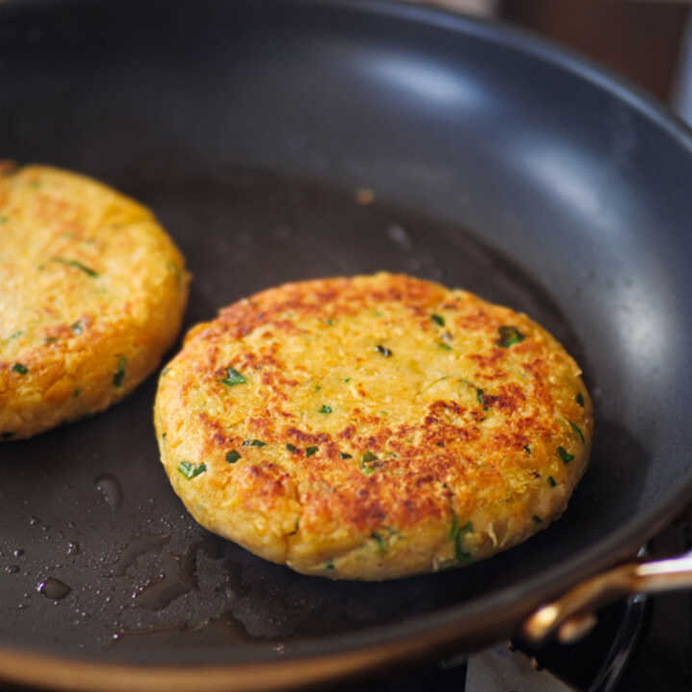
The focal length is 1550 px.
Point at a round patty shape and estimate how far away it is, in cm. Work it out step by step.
Pixel: (372, 425)
Edge pixels: (154, 422), (589, 431)
Size in the image = √((589 − 154)² + (431 − 422)²) = 435 px
Physical size ≈ 10.3 cm
Distance from the camera = focal length × physical size ÷ size in the image = 1550 × 10.3 ÷ 435 = 36.7 cm
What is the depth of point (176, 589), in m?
0.354
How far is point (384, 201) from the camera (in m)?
0.456
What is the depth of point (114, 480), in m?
0.380
